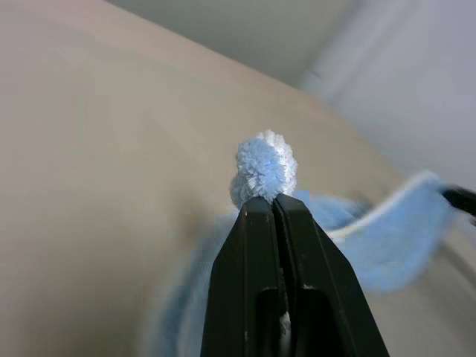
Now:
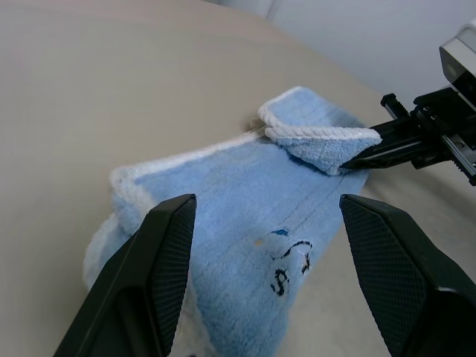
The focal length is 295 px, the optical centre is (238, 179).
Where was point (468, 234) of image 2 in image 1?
out of view
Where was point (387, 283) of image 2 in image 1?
on the gripper
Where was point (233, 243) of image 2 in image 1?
hidden
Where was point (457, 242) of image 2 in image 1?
out of view
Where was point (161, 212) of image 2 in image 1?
on the gripper
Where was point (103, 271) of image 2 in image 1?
on the gripper
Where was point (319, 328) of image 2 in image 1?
out of view
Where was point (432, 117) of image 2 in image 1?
out of view
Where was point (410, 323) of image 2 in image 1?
on the gripper
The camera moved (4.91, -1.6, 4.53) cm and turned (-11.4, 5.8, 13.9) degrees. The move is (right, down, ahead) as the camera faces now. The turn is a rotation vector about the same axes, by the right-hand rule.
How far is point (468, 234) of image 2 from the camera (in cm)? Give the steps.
Same point in image 1: out of view, so can't triangulate
Depth by eye ≈ 30.8 cm
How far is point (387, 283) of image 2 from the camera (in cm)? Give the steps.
Same point in image 1: it moves with the camera, so can't triangulate
Depth by eye ≈ 7.3 cm
